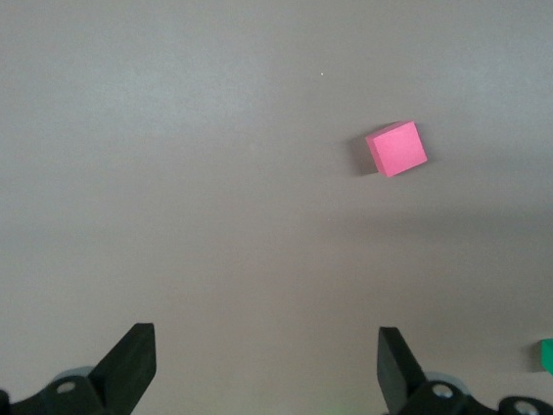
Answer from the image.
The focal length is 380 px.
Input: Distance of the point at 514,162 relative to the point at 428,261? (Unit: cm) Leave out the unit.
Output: 20.1
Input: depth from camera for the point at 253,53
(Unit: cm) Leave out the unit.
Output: 55.5
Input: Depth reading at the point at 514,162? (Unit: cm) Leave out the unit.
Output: 56.3
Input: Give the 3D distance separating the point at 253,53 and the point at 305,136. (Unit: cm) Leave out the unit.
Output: 14.3
